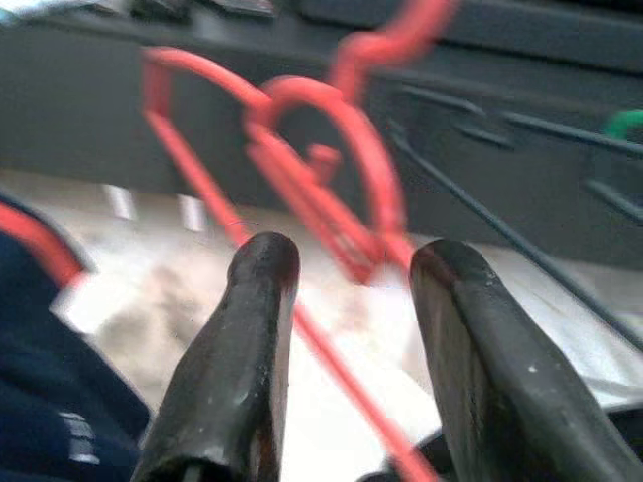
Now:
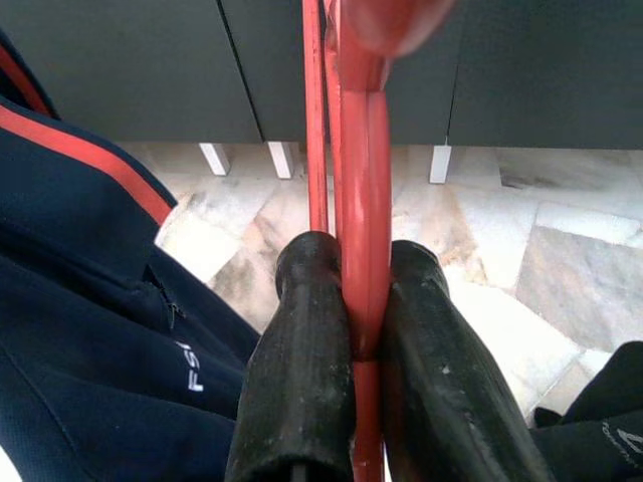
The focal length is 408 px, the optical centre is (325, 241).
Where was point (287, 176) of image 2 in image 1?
[198, 229]
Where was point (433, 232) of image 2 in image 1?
[334, 299]
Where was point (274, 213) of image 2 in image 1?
[180, 264]
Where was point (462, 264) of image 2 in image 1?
[358, 332]
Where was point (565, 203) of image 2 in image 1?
hidden
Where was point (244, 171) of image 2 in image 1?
[152, 218]
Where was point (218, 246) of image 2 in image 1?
[112, 294]
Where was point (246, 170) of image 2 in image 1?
[155, 217]
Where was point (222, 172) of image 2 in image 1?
[127, 216]
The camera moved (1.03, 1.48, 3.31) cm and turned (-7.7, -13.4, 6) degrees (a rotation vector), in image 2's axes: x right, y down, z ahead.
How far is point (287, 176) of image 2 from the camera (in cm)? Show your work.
Match in image 1: (198, 229)
Lens distortion: small
Corrected for the turn = (198, 229) rotated by (7.7, 13.4, -6) degrees = (293, 183)
Disparity in y = 183 − 176 = 7 px, too small to triangulate
Estimated depth ≈ 112.7 cm
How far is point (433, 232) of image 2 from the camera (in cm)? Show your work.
Match in image 1: (334, 299)
Lens distortion: small
Corrected for the turn = (334, 299) rotated by (7.7, 13.4, -6) degrees = (435, 238)
Disparity in y = 238 − 232 = 6 px, too small to triangulate
Estimated depth ≈ 97.3 cm
